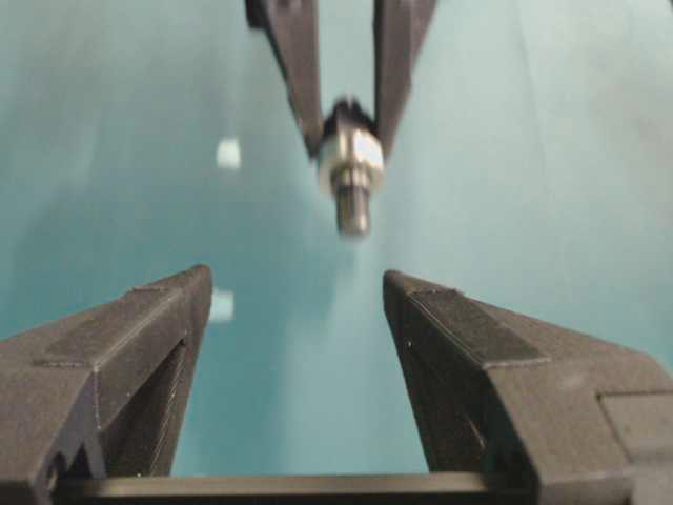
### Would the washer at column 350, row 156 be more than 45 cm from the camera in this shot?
no

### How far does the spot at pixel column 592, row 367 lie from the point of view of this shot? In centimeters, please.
~8.2 cm

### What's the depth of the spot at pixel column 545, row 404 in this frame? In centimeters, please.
~7.5 cm

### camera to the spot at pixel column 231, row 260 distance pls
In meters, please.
~0.295 m

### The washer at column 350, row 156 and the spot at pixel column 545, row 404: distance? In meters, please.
~0.147 m

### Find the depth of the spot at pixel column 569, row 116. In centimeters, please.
~36.9 cm

